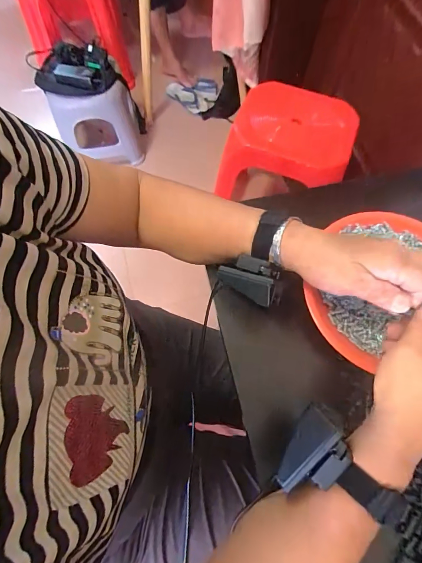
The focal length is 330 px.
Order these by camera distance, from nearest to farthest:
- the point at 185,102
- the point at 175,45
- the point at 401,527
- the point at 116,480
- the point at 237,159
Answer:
1. the point at 116,480
2. the point at 401,527
3. the point at 237,159
4. the point at 185,102
5. the point at 175,45

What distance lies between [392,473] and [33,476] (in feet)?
0.805

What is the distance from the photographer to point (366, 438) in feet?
0.835

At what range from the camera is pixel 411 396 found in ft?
0.822

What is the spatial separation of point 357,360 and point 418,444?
4.15 inches

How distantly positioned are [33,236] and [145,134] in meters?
1.395

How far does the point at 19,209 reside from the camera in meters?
0.231

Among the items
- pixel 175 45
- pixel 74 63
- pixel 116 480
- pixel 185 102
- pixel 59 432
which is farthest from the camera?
pixel 175 45

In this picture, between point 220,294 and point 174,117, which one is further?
point 174,117

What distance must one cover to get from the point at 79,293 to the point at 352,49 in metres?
1.310

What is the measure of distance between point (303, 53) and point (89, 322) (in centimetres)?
137.1

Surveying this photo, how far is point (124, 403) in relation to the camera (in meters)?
0.282

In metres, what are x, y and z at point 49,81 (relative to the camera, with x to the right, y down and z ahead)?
(-0.536, -0.661, 1.084)

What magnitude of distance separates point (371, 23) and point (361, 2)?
6.6cm

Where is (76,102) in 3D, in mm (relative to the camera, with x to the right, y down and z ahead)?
(-457, -605, 1110)

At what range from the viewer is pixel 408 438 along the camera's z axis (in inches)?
9.55

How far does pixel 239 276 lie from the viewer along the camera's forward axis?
33.7 cm

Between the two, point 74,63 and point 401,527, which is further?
point 74,63

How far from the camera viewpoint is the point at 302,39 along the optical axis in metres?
1.176

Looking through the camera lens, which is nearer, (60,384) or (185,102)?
(60,384)

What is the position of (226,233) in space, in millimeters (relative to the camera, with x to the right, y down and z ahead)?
(17, -51, 352)

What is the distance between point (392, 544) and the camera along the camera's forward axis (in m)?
0.301

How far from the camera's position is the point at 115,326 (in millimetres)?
300
